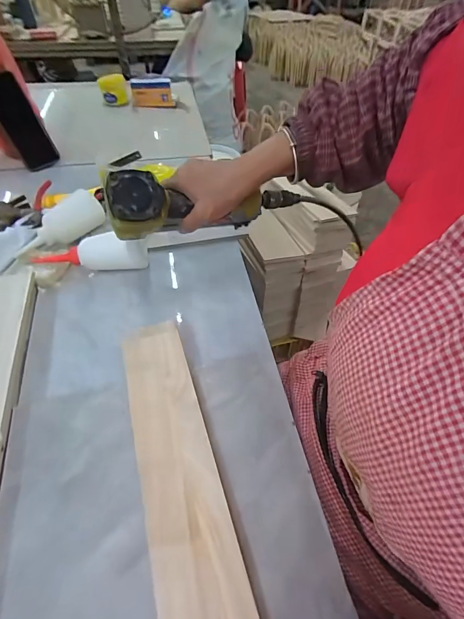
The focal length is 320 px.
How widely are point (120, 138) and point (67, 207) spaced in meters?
0.615

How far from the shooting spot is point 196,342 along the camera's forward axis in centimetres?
44.6

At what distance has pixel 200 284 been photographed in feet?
1.789

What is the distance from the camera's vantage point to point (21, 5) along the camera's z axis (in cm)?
194.5

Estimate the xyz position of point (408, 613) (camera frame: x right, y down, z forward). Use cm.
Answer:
(15.7, 27.1, 24.5)

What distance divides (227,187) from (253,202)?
61mm

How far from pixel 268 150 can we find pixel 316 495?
1.233 ft

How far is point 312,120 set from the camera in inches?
13.85

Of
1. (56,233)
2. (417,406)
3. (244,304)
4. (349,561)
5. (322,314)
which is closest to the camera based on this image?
(417,406)

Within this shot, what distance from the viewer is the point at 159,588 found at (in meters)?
0.180

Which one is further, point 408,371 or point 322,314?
point 322,314

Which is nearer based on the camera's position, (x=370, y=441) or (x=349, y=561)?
(x=370, y=441)

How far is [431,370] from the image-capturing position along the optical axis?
148 mm

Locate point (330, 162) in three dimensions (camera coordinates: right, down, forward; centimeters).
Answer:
(10.4, -14.9, 35.2)

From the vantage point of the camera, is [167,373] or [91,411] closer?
[167,373]

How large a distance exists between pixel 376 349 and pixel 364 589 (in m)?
0.263

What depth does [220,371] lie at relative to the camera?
1.335ft

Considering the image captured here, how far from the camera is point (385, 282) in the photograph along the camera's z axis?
0.582ft

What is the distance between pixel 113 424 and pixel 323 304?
68.7cm

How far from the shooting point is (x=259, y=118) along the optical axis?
89.51 inches

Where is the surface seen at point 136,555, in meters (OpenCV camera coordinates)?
(-0.086, 0.225, 0.266)

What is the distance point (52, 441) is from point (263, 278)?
21.04 inches

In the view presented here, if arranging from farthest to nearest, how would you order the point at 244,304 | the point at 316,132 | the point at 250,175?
the point at 244,304, the point at 250,175, the point at 316,132
